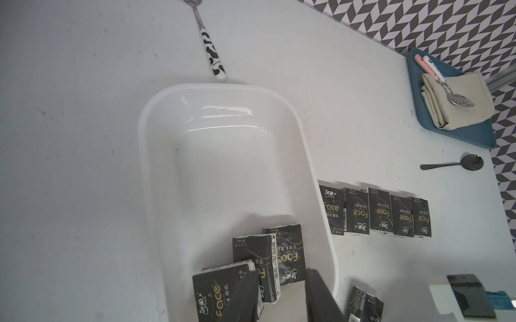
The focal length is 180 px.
### Where is the box at (289,237) left-right relative to the gripper fingers, and how far? A rough figure will do.
Right by 3 cm

### Along the approach axis only, how far from the fingertips to the box at (289,237)? A rough figure will do.
10 cm

